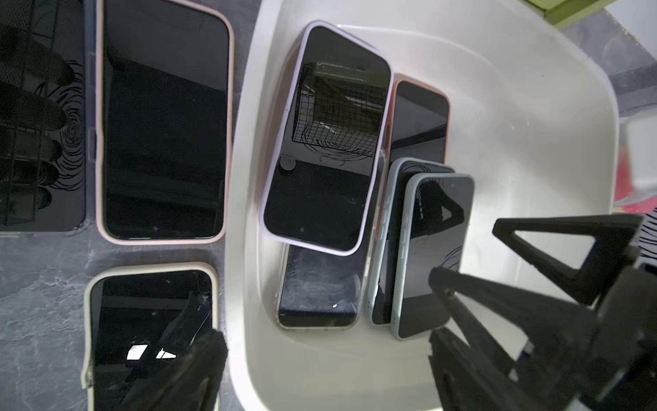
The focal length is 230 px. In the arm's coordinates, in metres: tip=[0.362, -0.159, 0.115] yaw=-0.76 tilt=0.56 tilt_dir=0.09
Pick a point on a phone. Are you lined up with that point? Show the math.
Phone: at (320, 178)
Going straight down, the gripper lands at: (283, 272)
Gap right in the image ≈ 0.024 m
Gap up in the image ≈ 0.065 m
Image right, in the arm's axes = (cos(yaw), sin(yaw)) = (cos(-0.76), sin(-0.76)) = (0.725, -0.689)
Image up, in the arm's axes = (-sin(yaw), cos(yaw)) = (0.689, 0.725)
Move = gap right · image right + gap up · image up = 0.024 · (0.725, -0.689) + 0.065 · (0.689, 0.725) = (0.062, 0.031) m
New position = tip + move = (0.362, -0.159) + (0.062, 0.031) = (0.424, -0.128) m
Distance to move = √(0.062² + 0.031²) = 0.069 m
Lined up (within 0.02 m)? 0.069 ≥ 0.02, so no
